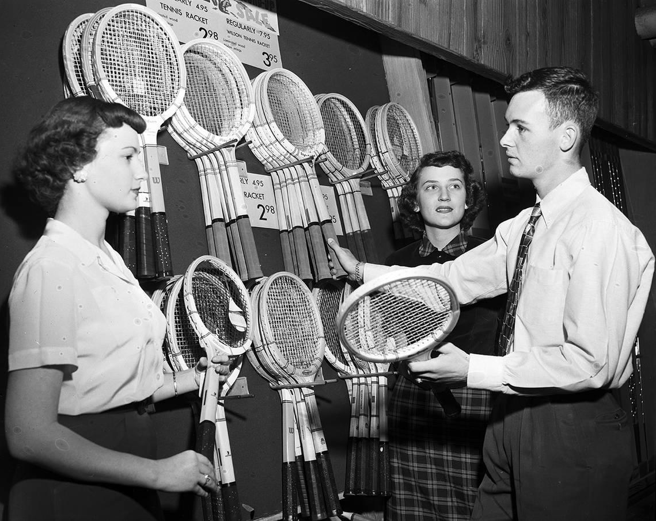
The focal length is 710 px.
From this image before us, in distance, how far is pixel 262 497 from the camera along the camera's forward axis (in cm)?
283

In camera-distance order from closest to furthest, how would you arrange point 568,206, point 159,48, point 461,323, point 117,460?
point 117,460 → point 568,206 → point 159,48 → point 461,323

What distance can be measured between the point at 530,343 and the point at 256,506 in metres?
1.35

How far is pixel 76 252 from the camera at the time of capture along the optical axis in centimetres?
167

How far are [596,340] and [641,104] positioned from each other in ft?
12.1

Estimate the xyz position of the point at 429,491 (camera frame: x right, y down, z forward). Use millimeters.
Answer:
(424, 961, 2948)

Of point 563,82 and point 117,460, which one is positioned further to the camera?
point 563,82

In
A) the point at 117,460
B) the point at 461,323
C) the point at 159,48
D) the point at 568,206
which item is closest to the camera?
the point at 117,460

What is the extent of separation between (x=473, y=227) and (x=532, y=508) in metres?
2.12

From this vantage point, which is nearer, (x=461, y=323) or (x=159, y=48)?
(x=159, y=48)

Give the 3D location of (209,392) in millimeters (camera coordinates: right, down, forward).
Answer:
(-312, 348, 1866)

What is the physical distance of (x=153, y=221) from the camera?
2.38 m

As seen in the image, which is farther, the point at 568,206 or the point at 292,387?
the point at 292,387

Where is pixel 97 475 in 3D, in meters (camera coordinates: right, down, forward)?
(-0.49, 0.46, 1.51)

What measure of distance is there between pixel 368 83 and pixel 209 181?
1.43m

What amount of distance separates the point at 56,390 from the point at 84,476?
0.63ft

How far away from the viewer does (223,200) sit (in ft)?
9.08

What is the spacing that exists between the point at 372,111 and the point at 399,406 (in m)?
1.53

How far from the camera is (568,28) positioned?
4.19 meters

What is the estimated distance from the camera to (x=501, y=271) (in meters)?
2.50

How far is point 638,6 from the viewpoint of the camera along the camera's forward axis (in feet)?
17.2

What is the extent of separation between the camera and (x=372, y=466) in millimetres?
3045

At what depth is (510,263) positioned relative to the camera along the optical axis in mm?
2352
